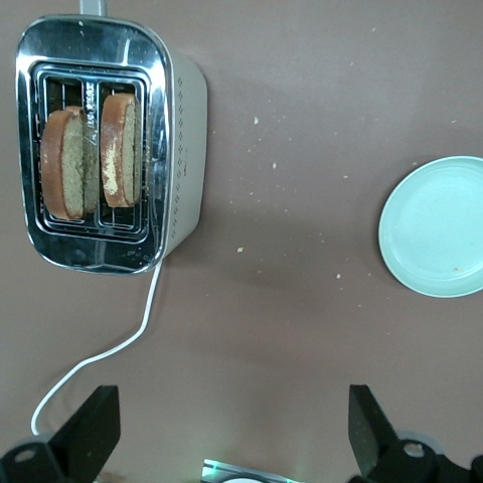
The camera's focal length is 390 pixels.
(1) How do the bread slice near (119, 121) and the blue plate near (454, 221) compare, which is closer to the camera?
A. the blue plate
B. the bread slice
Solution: B
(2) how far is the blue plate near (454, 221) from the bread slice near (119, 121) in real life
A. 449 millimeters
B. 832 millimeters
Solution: A
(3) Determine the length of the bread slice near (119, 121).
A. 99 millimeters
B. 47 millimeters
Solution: A
